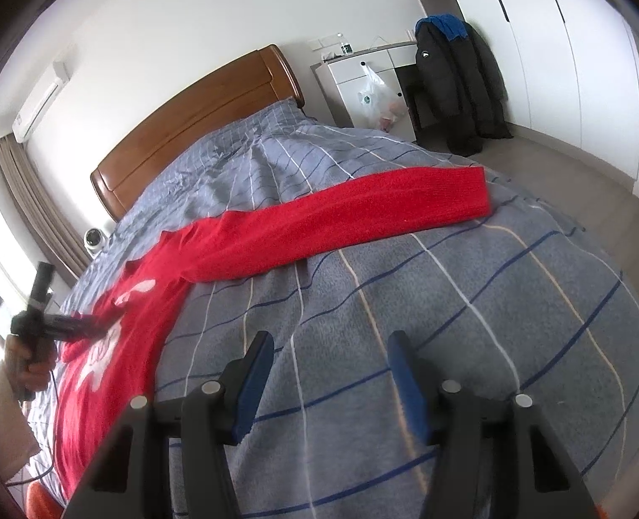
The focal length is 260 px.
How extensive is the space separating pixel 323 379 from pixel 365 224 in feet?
0.41

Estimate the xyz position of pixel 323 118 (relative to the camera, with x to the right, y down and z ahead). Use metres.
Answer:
(0.018, -1.057, 1.732)

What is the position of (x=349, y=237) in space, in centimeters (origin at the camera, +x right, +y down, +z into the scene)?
(2.3, -1.7, 20.1)

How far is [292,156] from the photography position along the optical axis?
0.43 m

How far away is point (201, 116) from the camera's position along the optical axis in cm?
142.6

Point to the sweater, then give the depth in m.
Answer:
(128, 339), 0.234 m

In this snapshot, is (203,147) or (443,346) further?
(203,147)

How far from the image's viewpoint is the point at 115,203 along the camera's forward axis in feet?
5.18

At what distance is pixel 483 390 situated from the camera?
0.08 metres

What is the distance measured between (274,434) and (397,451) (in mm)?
63

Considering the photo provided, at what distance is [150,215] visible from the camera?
96.0cm

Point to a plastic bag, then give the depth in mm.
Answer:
(376, 100), 1272 mm

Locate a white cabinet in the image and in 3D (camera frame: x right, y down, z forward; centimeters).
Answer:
(351, 75), at (17.2, -107.7, 121.5)

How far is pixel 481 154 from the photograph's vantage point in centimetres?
126.0

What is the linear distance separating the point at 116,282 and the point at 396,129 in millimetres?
1603

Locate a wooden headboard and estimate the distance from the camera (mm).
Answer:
(191, 121), 1427 mm

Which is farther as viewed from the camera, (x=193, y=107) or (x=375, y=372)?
(x=193, y=107)

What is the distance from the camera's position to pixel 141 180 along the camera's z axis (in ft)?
5.02

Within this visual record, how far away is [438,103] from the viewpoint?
1.24m

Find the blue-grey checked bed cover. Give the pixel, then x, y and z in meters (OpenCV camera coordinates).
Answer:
(409, 318), at (0.048, 0.031, 0.128)

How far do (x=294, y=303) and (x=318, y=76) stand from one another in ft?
6.10

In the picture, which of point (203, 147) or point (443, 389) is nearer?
point (443, 389)
